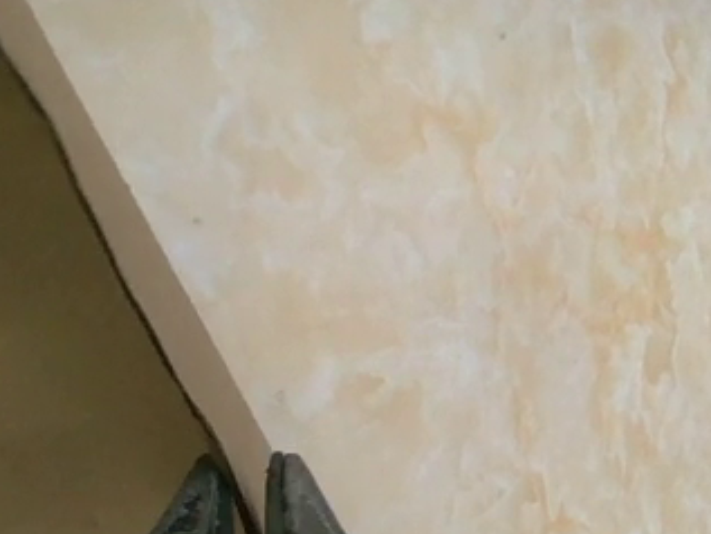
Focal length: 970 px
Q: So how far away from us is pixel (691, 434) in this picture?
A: Approximately 481 mm.
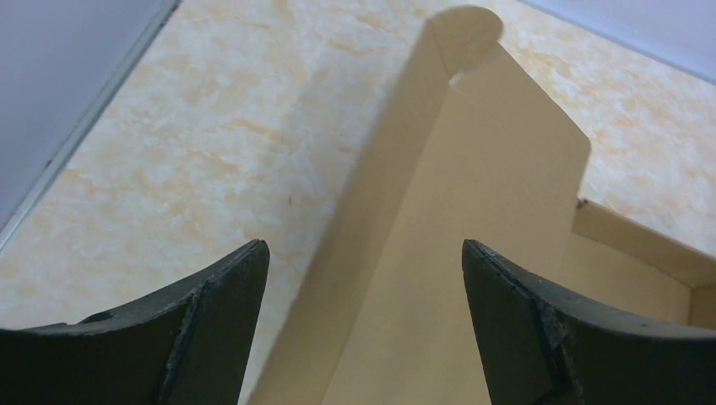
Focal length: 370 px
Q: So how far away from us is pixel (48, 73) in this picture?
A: Approximately 340 mm.
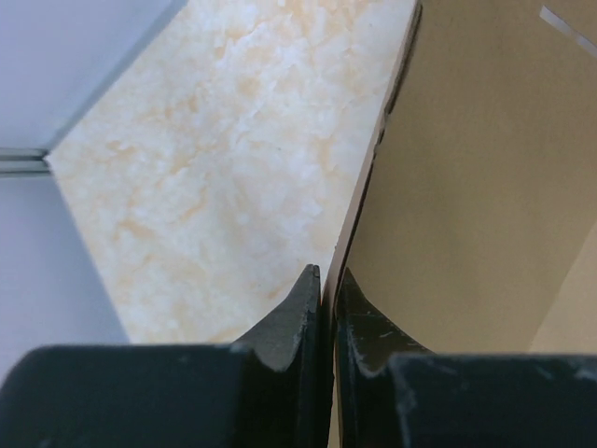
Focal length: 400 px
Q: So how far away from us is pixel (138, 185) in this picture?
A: Approximately 499 mm.
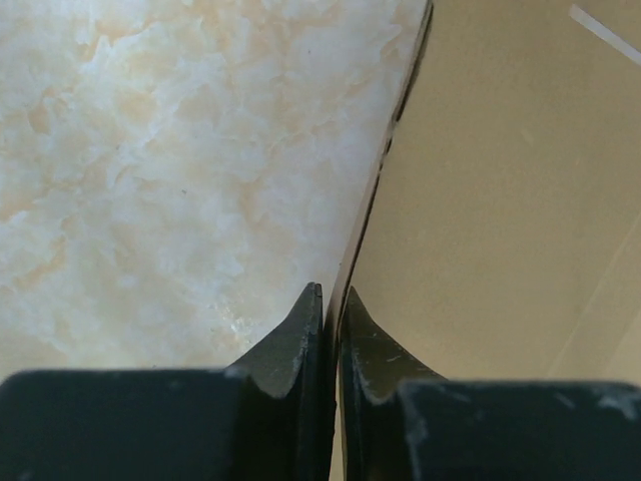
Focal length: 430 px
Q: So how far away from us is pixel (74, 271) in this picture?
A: Approximately 341 mm.
